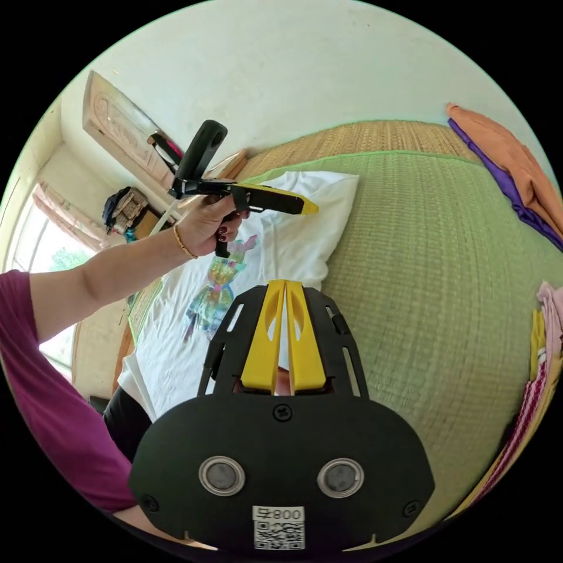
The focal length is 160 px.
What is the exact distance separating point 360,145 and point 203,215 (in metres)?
0.40

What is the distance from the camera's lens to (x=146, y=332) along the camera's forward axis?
39.3cm

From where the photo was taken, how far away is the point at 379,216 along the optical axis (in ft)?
0.64

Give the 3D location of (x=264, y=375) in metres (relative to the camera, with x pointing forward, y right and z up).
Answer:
(0.061, -0.008, -0.036)

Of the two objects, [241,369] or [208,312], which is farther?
[208,312]

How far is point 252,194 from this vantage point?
0.19m

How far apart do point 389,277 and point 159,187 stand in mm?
2123

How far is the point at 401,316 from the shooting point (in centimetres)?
13.7

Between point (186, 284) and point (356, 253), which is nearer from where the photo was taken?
point (356, 253)

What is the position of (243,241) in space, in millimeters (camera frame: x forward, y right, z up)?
(329, -85, 91)

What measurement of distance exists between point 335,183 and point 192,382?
428mm

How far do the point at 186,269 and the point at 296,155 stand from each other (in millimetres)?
472

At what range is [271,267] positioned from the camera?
0.25 meters

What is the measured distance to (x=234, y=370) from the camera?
62 millimetres

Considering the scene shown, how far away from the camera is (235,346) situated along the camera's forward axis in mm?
71

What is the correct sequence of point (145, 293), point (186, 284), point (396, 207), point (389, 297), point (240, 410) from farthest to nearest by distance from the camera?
point (145, 293) > point (186, 284) > point (396, 207) > point (389, 297) > point (240, 410)

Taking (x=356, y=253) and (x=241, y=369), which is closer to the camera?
(x=241, y=369)

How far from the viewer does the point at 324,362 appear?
0.07 meters

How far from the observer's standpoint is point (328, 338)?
7.6 cm

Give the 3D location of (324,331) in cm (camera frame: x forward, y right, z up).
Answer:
(8.0, 2.0, -2.3)

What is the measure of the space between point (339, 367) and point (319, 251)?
17.1cm

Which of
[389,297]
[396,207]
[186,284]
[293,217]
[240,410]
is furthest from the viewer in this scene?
[186,284]

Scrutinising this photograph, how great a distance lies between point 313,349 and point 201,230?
0.21 metres
